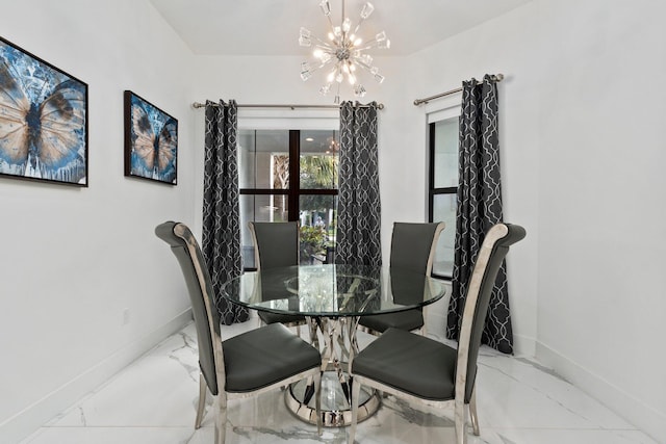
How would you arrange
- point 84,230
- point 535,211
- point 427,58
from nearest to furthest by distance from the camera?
point 84,230 → point 535,211 → point 427,58

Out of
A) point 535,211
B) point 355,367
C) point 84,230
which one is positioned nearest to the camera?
point 355,367

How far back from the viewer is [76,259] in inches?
72.2

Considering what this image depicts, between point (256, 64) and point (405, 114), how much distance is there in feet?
5.39

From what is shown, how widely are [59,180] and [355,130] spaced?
2.38 m

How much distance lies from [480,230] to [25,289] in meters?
3.01

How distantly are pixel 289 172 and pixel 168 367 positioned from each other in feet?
6.96

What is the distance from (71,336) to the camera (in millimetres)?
1790

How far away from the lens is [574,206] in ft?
7.04

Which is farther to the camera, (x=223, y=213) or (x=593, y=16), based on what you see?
(x=223, y=213)

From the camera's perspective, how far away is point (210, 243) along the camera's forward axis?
3139 mm

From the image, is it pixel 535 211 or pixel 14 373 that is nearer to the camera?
pixel 14 373

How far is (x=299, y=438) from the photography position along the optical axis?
155 centimetres

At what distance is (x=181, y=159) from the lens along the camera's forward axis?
308cm

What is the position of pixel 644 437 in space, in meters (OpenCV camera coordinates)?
(1.58, 1.09, 1.59)

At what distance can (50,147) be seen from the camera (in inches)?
65.2

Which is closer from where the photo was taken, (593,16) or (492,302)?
(593,16)

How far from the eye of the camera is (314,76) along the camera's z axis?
3.29 meters

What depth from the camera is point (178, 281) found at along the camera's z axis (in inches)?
117

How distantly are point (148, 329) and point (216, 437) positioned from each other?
5.06 feet

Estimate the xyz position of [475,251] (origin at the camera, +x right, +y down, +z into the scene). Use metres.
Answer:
(1.21, 0.25, 2.66)

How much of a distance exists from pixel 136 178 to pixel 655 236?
325 cm

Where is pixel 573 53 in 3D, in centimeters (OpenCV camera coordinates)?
(166, -116, 216)
